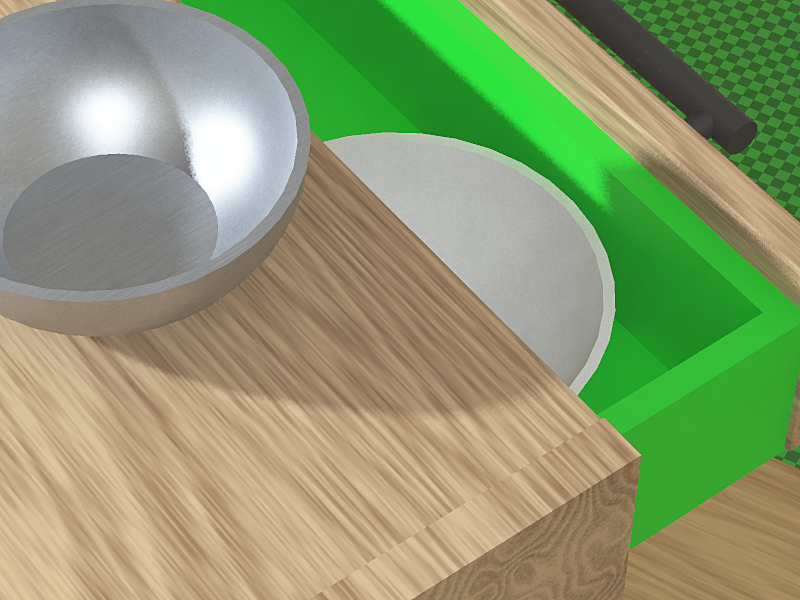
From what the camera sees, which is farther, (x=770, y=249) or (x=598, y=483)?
(x=770, y=249)

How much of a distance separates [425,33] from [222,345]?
0.504 ft

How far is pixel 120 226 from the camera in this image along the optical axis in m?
0.606

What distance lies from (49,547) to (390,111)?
23.2cm

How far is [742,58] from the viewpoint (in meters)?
2.176

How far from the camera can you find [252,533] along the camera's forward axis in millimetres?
555

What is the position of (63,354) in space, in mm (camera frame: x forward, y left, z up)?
(587, 76, -12)

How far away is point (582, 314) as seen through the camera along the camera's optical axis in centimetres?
66.5

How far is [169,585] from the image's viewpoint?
0.546m

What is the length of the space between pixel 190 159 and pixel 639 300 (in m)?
0.133

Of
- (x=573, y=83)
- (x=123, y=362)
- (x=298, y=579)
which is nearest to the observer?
(x=298, y=579)

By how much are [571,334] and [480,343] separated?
8.2cm

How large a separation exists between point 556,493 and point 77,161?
14.6 centimetres

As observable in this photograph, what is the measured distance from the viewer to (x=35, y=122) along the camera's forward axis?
0.618 meters

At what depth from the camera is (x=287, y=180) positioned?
0.590m

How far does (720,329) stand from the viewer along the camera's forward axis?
2.137 feet

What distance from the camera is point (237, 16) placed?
2.526 ft

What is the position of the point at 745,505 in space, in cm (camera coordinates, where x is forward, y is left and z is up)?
(97.2, -13.0, -7.7)

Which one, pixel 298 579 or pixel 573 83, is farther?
pixel 573 83

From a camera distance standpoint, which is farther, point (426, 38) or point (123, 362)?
point (426, 38)

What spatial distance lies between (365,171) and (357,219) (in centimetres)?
8.2

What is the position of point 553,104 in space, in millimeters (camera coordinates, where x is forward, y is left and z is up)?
(676, -40, 51)

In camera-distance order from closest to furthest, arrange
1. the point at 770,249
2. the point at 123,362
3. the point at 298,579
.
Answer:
the point at 298,579 → the point at 123,362 → the point at 770,249
